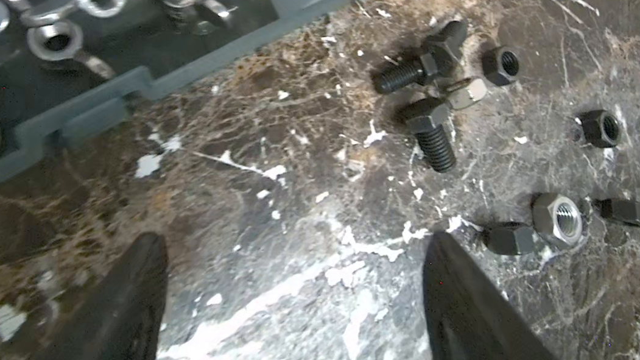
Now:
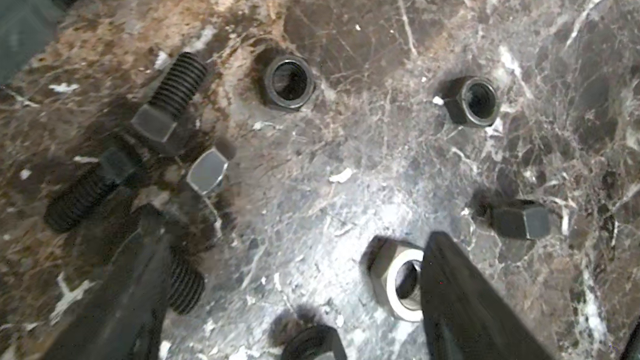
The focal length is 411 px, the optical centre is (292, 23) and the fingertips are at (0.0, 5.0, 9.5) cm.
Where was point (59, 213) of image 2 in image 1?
[383, 82]
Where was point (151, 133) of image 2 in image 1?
[454, 54]
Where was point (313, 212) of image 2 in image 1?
[504, 154]
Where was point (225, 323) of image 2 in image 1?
[452, 195]
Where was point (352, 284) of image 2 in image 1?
[521, 209]
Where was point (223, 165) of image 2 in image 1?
[486, 91]
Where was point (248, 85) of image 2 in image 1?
[476, 58]
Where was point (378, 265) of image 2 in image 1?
[540, 202]
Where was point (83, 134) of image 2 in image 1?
[390, 45]
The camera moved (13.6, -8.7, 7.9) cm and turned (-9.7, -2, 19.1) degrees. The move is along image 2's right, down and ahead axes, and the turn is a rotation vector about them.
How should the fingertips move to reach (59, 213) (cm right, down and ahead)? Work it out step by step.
Match in image 1: (383, 82)
Lens distortion: small
Corrected for the turn = (383, 82) rotated by (9.7, 2, -19.1) degrees = (400, -22)
Disparity in x = 400 − 59 = 341 px
Pixels from centre = 400 − 292 = 108 px
Depth = (focal length × move right − pixels from centre × move ahead) ÷ disparity = (411 × 13.6 − 108 × 7.9) ÷ 341 = (5589.6 − 853.2) ÷ 341 = 4736.4 ÷ 341 = 13.9 cm
Right of the camera ≈ -7.9 cm
Down from the camera ≈ 6.0 cm
Offset = (right, down, depth) − fingertips = (-7.9, 6.0, 13.9) − (0.0, 5.0, 9.5) = (-7.9, 1.0, 4.4) cm
Would the fingertips close on that exact spot? no
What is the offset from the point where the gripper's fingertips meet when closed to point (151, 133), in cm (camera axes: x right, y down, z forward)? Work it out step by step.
Match in image 1: (454, 54)
Lens distortion: small
Corrected for the turn = (454, 54) rotated by (9.7, 2, -19.1) degrees = (462, -73)
Disparity in x = 462 − 151 = 311 px
Pixels from centre = 462 − 292 = 170 px
Depth = (focal length × move right − pixels from centre × move ahead) ÷ disparity = (411 × 13.6 − 170 × 7.9) ÷ 311 = (5589.6 − 1343) ÷ 311 = 4246.6 ÷ 311 = 13.7 cm
Right of the camera ≈ -4.7 cm
Down from the camera ≈ 3.4 cm
Offset = (right, down, depth) − fingertips = (-4.7, 3.4, 13.7) − (0.0, 5.0, 9.5) = (-4.7, -1.6, 4.2) cm
Would the fingertips close on that exact spot? no
